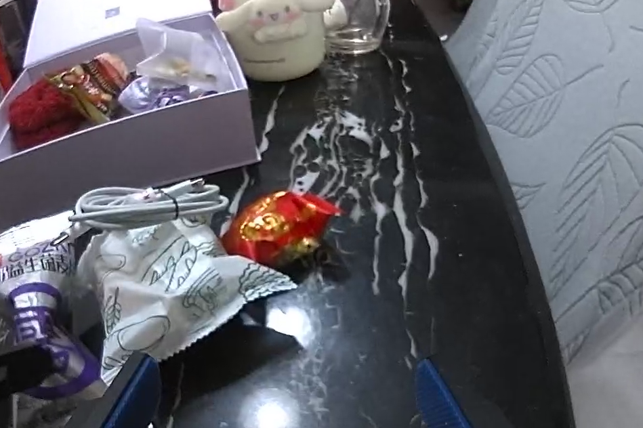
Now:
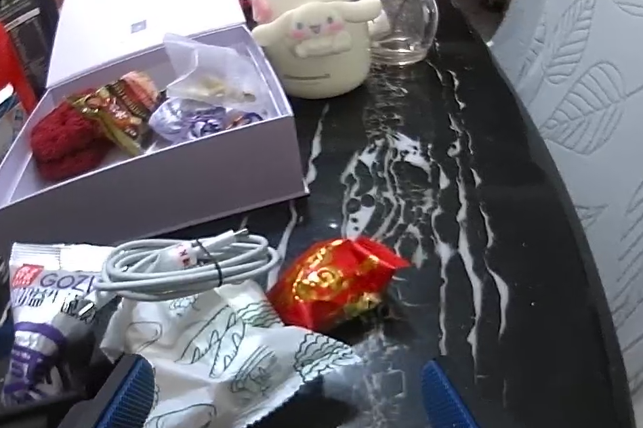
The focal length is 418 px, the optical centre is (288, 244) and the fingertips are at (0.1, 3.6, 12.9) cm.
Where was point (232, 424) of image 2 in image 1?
[183, 338]
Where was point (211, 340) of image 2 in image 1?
[168, 264]
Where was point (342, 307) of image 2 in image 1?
[284, 248]
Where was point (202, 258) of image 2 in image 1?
[163, 198]
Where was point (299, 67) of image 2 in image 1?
[258, 51]
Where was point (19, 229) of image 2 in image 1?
out of view
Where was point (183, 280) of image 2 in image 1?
[144, 210]
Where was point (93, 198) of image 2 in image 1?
[66, 162]
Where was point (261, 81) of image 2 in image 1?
[222, 63]
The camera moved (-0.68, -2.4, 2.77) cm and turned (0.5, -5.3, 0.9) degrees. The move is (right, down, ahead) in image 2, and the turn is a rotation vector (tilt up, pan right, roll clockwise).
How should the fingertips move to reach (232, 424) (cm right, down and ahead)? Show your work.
Same point in image 1: (183, 338)
Lens distortion: too large to triangulate
Depth ≈ 14.0 cm
Right of the camera ≈ -2.0 cm
Down from the camera ≈ 6.5 cm
Offset = (right, down, depth) − fingertips = (-2.0, 6.5, 14.0) − (0.1, 3.6, 12.9) = (-2.1, 2.9, 1.1) cm
Between the fingers? no
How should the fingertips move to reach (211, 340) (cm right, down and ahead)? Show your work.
Same point in image 1: (168, 264)
Lens distortion: small
Corrected for the turn = (168, 264) rotated by (-0.5, 5.3, -0.9) degrees = (209, 269)
Parallax in y = 269 − 340 = -71 px
Pixels from centre = 269 − 244 = 25 px
Depth = (focal length × move down − pixels from centre × move ahead) / parallax = (418 × (-2.4) − 25 × 2.77) / (-71) = (-1003.2 − 69.25) / (-71) = -1072.45 / (-71) = 15.1 cm
Right of the camera = (x − centre x) × depth / focal length = (211 − 288) × 15.1 / 418 = -2.8 cm
Down from the camera = (y − centre y) × depth / focal length = (340 − 244) × 15.1 / 418 = 3.5 cm
Offset = (right, down, depth) − fingertips = (-2.8, 3.5, 15.1) − (0.1, 3.6, 12.9) = (-2.9, -0.1, 2.2) cm
Between the fingers? no
